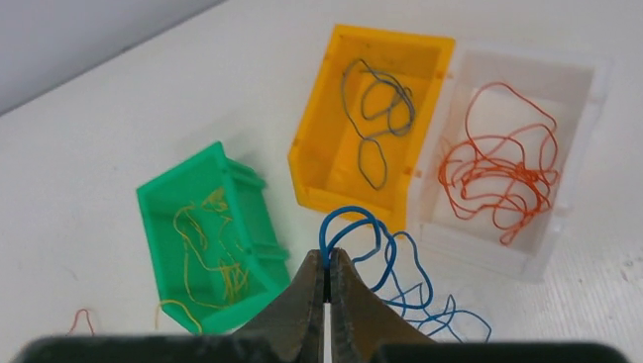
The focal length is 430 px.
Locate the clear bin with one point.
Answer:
(530, 251)

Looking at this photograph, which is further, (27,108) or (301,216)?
(27,108)

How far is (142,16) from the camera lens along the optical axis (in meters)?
0.630

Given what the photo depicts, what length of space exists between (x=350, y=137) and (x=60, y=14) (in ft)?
1.489

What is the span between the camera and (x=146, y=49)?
0.643 m

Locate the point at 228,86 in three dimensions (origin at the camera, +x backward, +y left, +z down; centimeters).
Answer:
(-56.5, 12.3, -12.5)

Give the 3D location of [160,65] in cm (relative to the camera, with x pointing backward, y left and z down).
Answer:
(-62.4, 23.3, -16.7)

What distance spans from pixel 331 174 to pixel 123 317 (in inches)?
13.19

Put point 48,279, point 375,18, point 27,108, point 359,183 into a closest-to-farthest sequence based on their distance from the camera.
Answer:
point 359,183 < point 375,18 < point 48,279 < point 27,108

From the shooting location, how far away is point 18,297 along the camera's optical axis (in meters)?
0.633

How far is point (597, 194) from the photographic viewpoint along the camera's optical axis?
372mm

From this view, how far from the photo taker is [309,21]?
538mm

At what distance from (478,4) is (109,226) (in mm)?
544

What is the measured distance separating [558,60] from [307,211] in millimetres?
280

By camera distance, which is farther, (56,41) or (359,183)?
(56,41)

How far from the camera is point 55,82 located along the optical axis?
0.722 metres

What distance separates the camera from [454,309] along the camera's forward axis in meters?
0.396

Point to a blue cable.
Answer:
(377,251)

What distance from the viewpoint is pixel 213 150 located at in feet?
1.468
